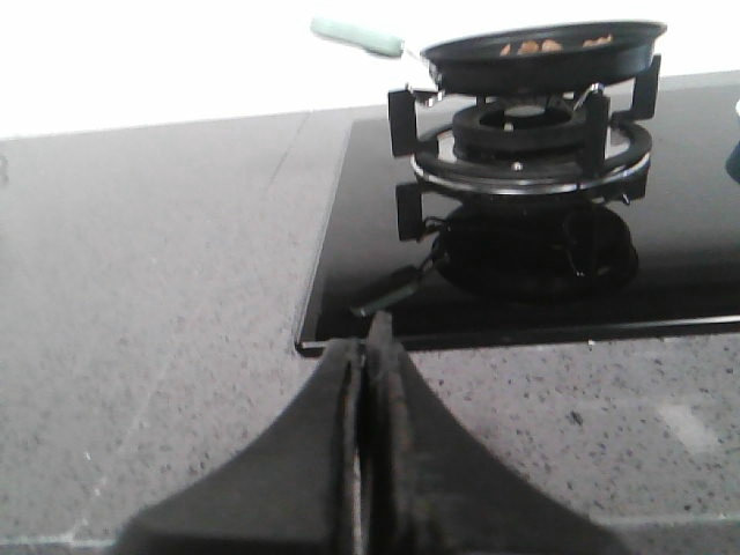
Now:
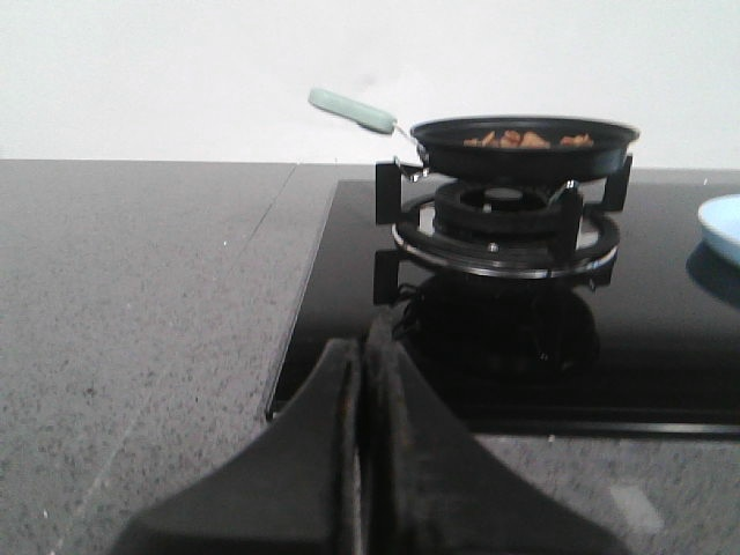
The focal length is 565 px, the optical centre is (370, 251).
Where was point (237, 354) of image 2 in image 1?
[264, 294]
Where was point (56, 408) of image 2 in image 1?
[90, 359]
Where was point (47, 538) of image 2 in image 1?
[91, 477]
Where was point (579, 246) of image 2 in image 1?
[609, 155]
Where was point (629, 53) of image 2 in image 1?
out of view
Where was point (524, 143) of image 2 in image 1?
[542, 51]
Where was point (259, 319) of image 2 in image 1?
[283, 260]
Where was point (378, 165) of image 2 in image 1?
[390, 94]
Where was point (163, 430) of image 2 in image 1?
[196, 370]
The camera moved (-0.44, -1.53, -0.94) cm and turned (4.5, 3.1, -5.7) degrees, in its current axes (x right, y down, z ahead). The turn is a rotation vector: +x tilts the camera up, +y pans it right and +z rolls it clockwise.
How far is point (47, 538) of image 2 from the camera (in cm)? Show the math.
In image 1: (91, 477)
Lens distortion: small
Corrected for the turn = (91, 477) rotated by (-4.5, -3.1, 5.7) degrees = (16, 505)
Parallax in y = 505 - 538 = -33 px
Pixels from centre = 505 - 251 = 254 px
Depth = (focal length * move down - pixels from centre * move ahead) / parallax = (565 * (-1.53) - 254 * (-0.94)) / (-33) = (-864.45 - (-238.76)) / (-33) = -625.69 / (-33) = 19.0 cm
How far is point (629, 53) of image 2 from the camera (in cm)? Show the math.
In image 1: out of view, so can't triangulate
Estimated depth ≈ 67.5 cm
